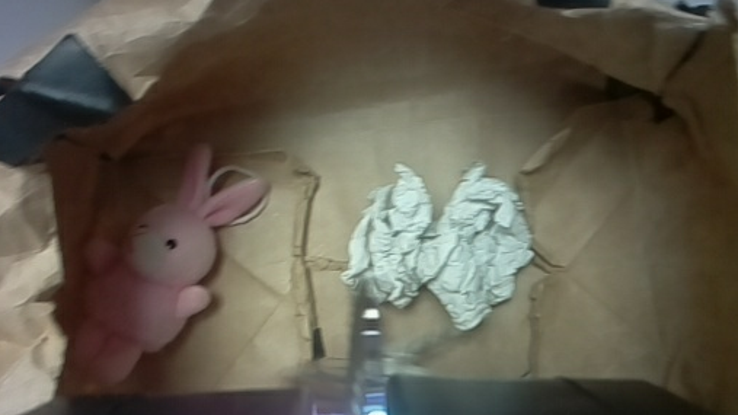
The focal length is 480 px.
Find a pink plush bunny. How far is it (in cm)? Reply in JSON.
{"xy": [143, 294], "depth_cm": 19.7}
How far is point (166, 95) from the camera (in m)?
0.197
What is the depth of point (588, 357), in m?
0.212
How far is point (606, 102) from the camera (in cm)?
20.7
